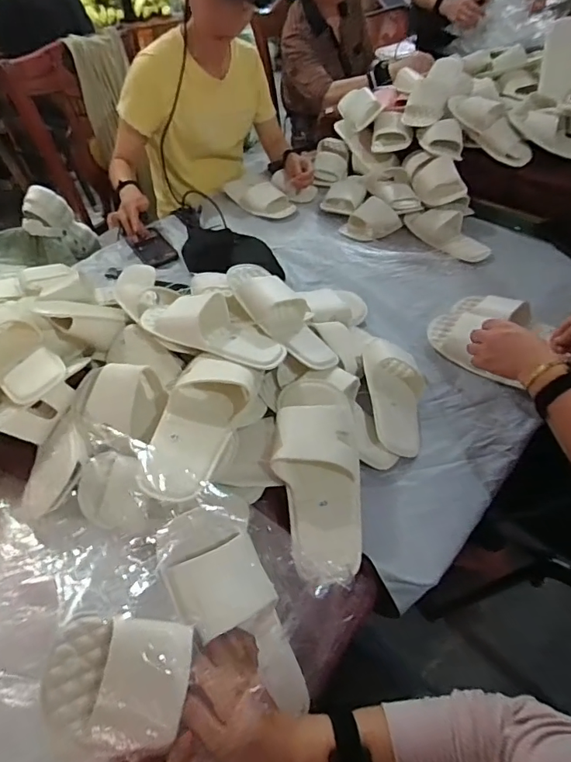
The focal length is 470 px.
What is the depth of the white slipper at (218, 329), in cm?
72.0
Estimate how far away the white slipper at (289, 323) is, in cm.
79.1
